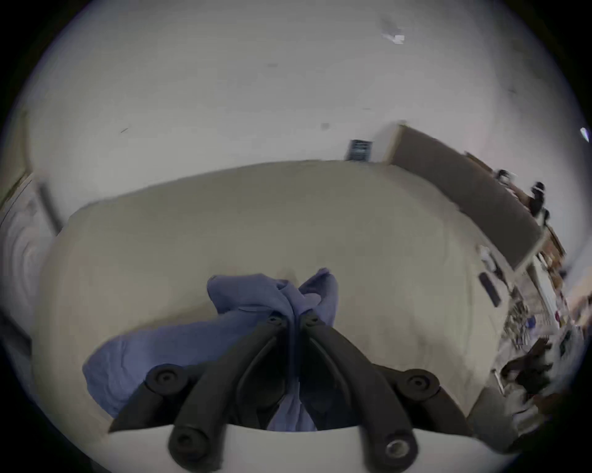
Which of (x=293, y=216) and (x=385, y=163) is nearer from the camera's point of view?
(x=293, y=216)

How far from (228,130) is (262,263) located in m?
0.624

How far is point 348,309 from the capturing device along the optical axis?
30.6cm

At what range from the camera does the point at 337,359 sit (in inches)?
2.37

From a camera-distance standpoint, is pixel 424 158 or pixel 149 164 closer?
pixel 149 164

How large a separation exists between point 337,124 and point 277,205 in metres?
0.682

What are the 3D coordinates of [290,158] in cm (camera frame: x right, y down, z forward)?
(-3.2, -41.2, 85.4)

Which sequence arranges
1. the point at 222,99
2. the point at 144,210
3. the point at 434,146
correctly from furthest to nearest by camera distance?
the point at 434,146 > the point at 222,99 > the point at 144,210

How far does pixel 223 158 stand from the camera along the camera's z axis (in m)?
0.698

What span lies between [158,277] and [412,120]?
173.7 centimetres

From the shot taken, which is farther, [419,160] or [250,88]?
[419,160]

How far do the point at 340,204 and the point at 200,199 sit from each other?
467 mm

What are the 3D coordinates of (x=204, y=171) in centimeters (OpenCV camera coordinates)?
(-41.8, -29.9, 69.1)

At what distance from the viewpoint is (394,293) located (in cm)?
33.9

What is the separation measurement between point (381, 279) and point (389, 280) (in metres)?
0.023

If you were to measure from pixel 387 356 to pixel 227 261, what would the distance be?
369mm

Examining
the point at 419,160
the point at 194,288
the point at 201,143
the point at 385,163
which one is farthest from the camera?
the point at 385,163

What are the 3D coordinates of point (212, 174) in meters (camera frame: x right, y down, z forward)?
(-0.360, -0.272, 0.666)

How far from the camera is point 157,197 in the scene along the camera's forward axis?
19.96 inches

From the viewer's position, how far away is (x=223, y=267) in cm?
33.8

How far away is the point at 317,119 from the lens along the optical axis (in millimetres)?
765

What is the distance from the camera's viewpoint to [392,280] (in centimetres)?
36.7

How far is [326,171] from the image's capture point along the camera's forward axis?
2.577 ft
